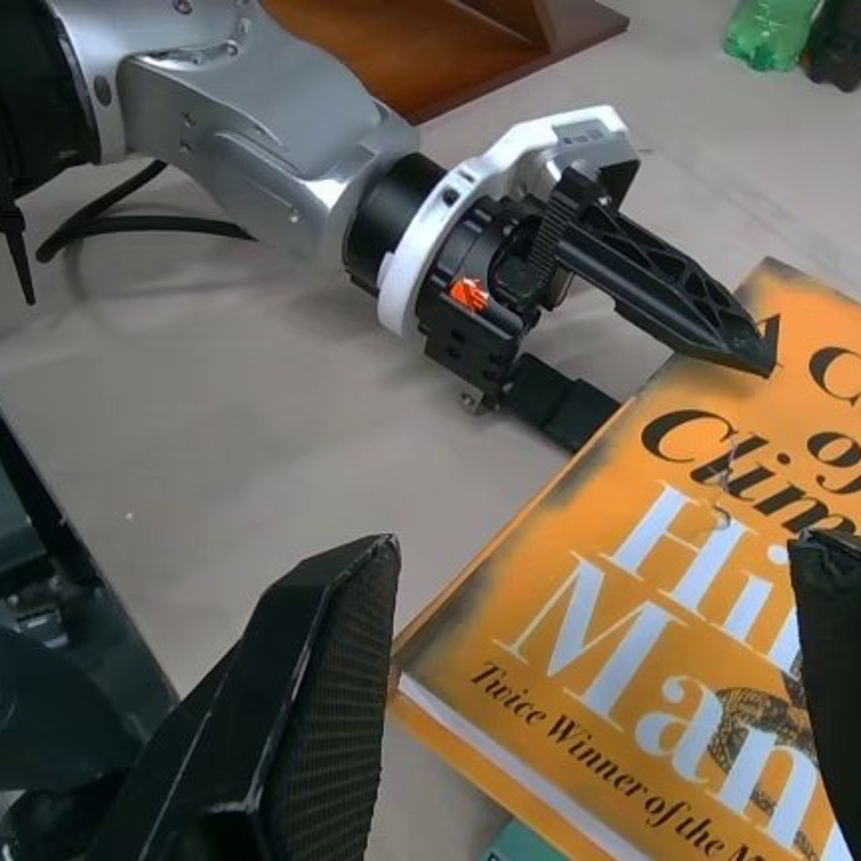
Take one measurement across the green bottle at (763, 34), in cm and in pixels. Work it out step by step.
Actual size ≈ 5.7 cm
Edge pixels: (728, 34), (808, 34)
Size in the image = 808 − 728 = 80 px
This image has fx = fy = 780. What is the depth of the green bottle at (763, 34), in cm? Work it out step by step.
Distance from the camera = focal length × actual size / size in the image = 780 × 5.7 / 80 = 55.6 cm
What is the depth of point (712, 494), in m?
0.24
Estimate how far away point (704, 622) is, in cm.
21.2
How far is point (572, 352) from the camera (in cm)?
35.1
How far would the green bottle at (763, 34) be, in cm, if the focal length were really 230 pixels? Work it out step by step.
Distance from the camera = focal length × actual size / size in the image = 230 × 5.7 / 80 = 16.4 cm
